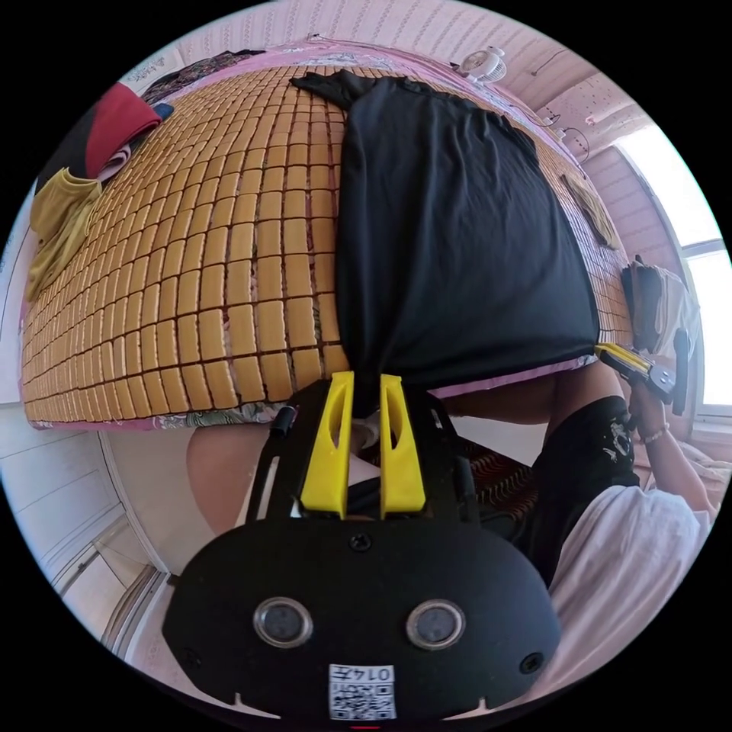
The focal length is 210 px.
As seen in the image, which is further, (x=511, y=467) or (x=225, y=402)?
(x=511, y=467)

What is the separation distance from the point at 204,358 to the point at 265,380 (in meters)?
0.052

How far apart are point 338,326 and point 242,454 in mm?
132

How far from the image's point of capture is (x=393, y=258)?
16.1 centimetres

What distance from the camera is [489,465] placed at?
1.153 feet

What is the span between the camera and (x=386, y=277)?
0.160 m

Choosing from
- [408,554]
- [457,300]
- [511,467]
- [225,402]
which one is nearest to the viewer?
[408,554]

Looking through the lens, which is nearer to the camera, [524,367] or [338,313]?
[338,313]

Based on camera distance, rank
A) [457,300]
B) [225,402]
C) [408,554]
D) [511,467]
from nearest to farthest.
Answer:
1. [408,554]
2. [225,402]
3. [457,300]
4. [511,467]

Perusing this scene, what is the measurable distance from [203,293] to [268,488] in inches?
6.00

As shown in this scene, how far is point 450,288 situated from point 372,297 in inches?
2.86

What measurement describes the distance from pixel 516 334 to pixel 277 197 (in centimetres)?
26.7

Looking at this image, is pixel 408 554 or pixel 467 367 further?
pixel 467 367

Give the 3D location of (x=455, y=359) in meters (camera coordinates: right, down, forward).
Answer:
(0.075, -0.012, 0.177)

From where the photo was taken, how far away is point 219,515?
12.7cm

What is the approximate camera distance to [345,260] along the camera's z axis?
0.497 ft

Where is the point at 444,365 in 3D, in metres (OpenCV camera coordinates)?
(0.065, -0.006, 0.176)

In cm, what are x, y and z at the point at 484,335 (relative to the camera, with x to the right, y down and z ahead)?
(10.8, -3.5, 18.1)

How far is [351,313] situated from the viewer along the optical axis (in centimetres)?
15.5

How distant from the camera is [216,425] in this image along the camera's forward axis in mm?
168

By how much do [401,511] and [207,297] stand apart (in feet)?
0.598

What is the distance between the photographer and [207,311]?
130 millimetres

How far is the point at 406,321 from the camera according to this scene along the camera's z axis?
0.162m
